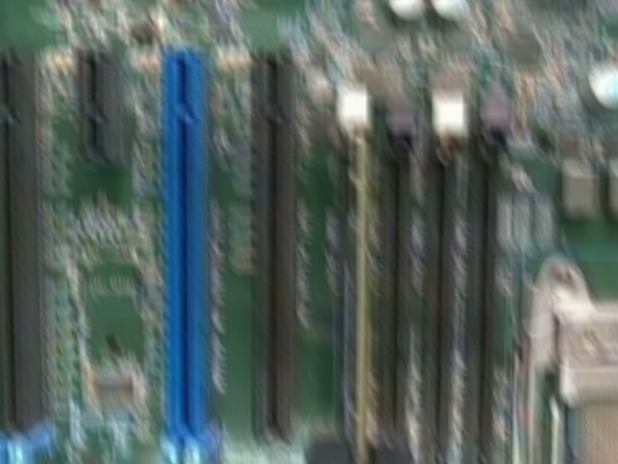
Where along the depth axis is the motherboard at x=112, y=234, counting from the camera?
approximately 195 millimeters
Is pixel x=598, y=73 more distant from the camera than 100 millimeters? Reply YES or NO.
YES
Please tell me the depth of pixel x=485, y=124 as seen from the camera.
approximately 171 millimeters
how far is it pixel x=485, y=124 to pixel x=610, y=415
approximately 77 millimeters
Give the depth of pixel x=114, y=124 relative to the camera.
approximately 185 millimeters
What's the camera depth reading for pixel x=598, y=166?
approximately 189 millimeters
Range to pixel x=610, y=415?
approximately 191 millimeters
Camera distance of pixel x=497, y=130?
approximately 174 millimeters
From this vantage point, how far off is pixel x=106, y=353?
approximately 198 millimeters
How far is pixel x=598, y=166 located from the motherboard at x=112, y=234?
approximately 116 millimeters
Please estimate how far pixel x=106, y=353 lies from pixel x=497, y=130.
approximately 106 millimeters
